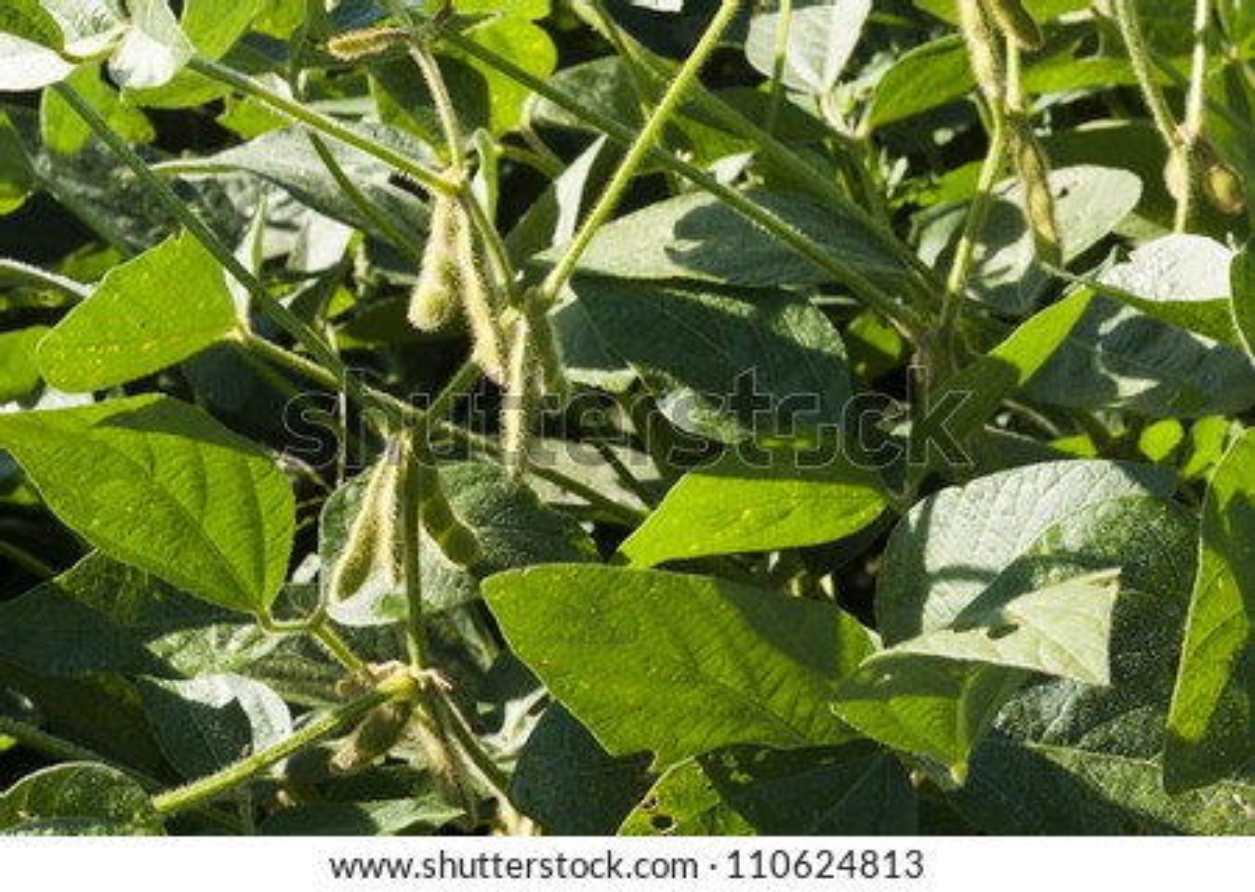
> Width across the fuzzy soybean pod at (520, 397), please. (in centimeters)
0.8 cm
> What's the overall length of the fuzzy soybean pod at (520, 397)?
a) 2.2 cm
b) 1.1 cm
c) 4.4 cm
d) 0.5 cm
c)
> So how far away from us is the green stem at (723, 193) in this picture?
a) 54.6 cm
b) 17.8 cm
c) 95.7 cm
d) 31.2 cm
c)
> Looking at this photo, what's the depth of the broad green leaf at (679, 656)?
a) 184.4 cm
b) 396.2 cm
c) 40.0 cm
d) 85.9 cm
d)
